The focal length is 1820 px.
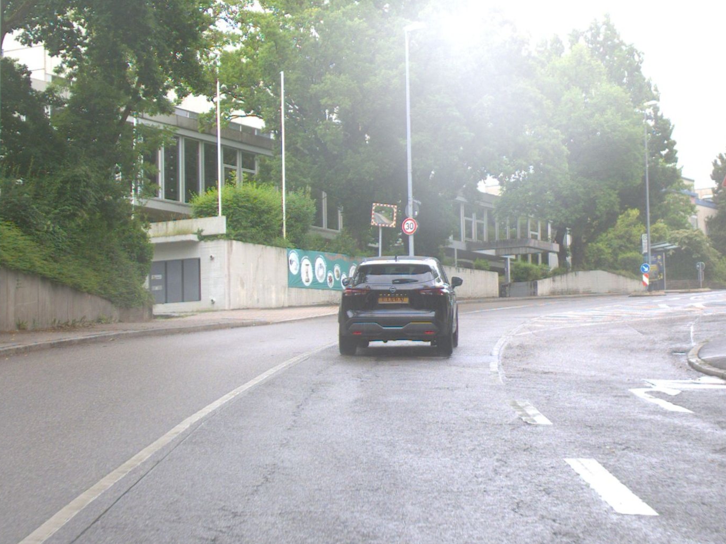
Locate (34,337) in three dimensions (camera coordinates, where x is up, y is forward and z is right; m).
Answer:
(-1.15, 31.97, -5.74)

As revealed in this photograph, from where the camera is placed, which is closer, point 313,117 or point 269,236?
point 269,236

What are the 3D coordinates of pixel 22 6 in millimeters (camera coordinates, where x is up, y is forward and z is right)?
(5276, 36465, -6790)

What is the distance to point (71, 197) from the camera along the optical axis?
1636 inches

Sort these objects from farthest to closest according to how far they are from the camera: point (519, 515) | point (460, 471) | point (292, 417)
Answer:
point (292, 417) > point (460, 471) > point (519, 515)

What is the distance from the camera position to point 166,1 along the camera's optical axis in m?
40.1

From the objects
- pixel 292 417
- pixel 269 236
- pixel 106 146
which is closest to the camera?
pixel 292 417

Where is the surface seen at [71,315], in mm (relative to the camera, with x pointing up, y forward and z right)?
(-931, 39517, -6308)

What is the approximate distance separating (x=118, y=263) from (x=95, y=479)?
33108 mm

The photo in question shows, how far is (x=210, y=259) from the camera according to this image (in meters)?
64.4

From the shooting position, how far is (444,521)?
35.1 ft

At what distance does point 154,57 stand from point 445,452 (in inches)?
1170

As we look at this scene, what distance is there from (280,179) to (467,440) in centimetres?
5984

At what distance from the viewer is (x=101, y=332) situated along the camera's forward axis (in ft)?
116

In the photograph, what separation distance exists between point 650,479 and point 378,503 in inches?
93.1

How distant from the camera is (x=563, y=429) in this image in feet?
53.9

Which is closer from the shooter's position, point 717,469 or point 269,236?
point 717,469

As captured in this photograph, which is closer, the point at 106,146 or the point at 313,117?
the point at 106,146

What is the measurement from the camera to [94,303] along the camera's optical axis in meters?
42.0

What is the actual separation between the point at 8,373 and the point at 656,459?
12009mm

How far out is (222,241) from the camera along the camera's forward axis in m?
64.1

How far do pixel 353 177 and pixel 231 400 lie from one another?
54201 millimetres

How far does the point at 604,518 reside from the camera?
10.8m
